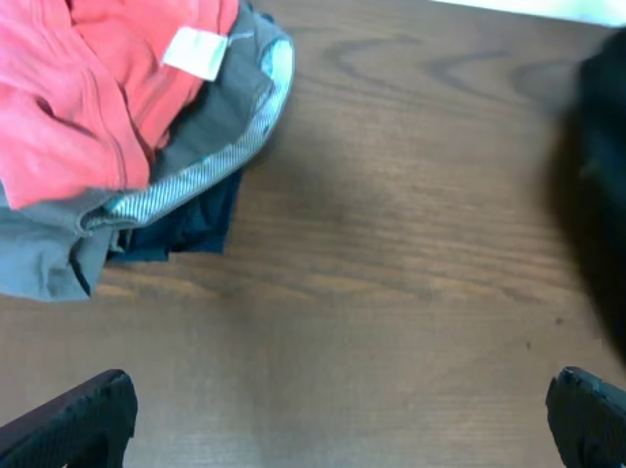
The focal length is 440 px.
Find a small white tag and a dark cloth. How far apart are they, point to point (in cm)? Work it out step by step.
Small white tag: at (197, 46), depth ~ 28.6 cm
Dark cloth: at (192, 229), depth ~ 31.2 cm
Gap across the image ~ 12.0 cm
Depth gap = 31.2 - 28.6 = 2.6 cm
Total distance = sqrt(gap across the image**2 + depth gap**2) = sqrt(12.0**2 + 2.6**2) = 12.3 cm
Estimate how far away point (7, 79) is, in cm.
20.3
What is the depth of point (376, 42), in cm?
46.3
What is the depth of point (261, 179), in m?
0.383
